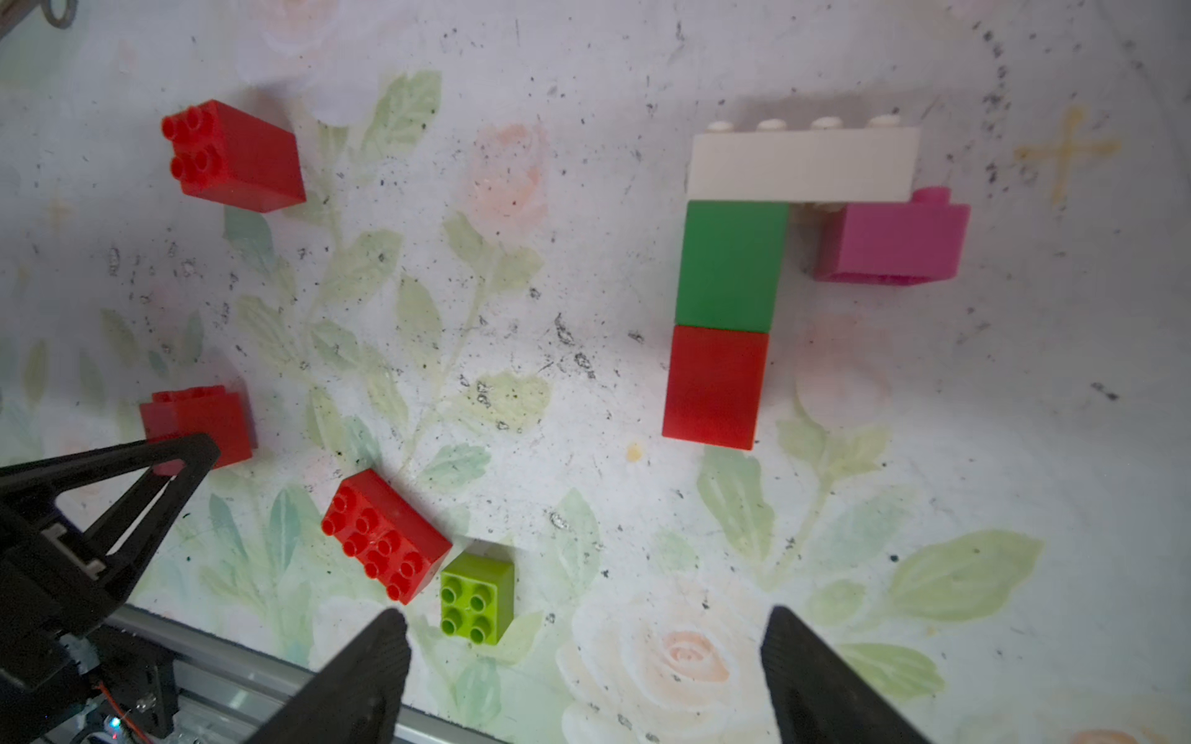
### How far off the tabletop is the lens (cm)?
18.2

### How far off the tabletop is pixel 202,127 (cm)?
3.9

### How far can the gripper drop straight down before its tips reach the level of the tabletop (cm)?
9.9

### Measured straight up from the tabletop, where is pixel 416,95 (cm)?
0.0

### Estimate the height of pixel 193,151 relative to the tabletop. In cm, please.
3.7

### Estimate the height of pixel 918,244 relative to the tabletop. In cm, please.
3.1

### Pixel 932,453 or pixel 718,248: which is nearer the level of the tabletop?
pixel 932,453

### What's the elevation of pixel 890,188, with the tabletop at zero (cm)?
3.1

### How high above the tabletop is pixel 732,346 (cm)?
3.2

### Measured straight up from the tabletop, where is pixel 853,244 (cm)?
3.1

